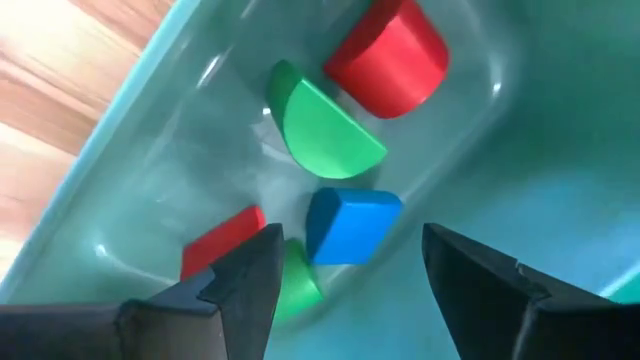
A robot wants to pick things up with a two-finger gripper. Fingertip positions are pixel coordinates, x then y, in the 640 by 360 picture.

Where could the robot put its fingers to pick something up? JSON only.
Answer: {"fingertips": [[277, 167], [348, 70]]}

